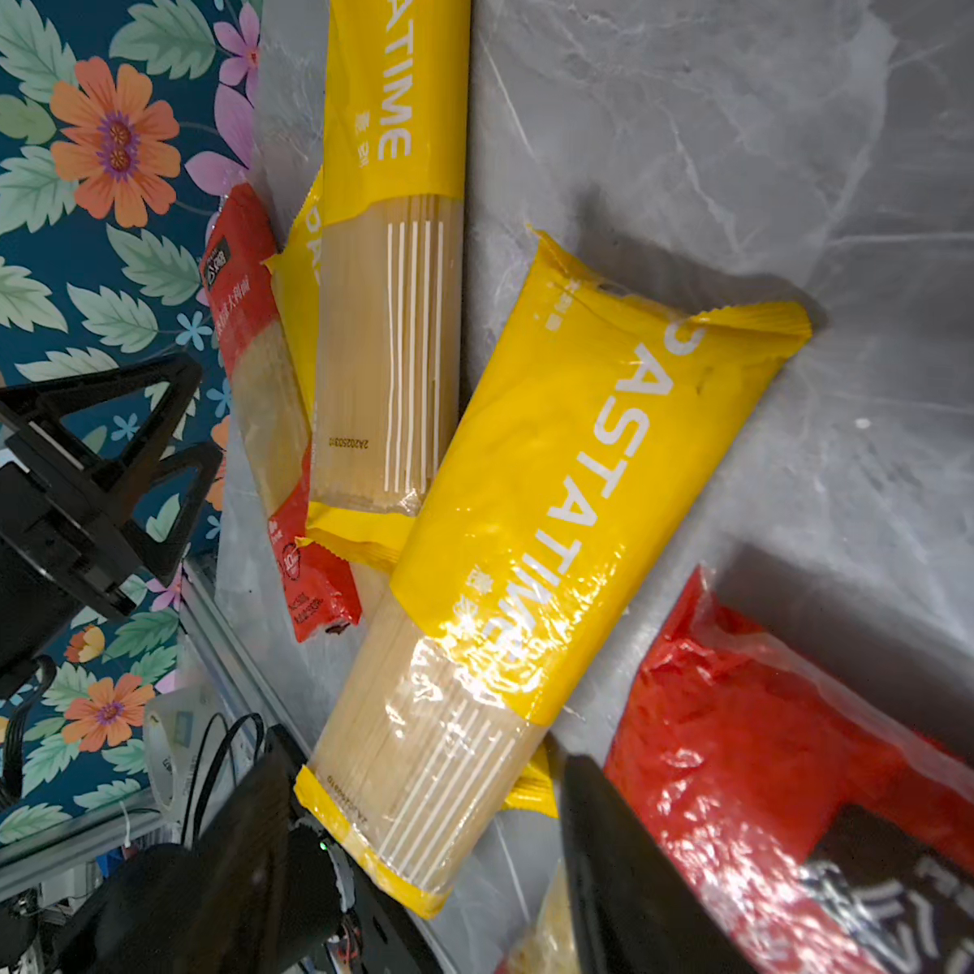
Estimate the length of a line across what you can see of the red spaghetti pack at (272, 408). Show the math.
True size ~ 28.4 cm
Edges: (224, 203), (325, 629)
Apparent size = sqrt((325 - 224)**2 + (629 - 203)**2) = 438 px
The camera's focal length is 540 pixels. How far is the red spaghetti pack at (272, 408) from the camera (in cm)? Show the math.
Depth = focal length * true size / apparent size = 540 * 28.4 / 438 = 35.0 cm
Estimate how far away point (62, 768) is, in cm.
56.8
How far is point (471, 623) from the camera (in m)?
0.211
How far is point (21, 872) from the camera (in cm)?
54.7
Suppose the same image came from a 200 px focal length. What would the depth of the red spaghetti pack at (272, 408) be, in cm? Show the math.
Depth = focal length * true size / apparent size = 200 * 28.4 / 438 = 13.0 cm
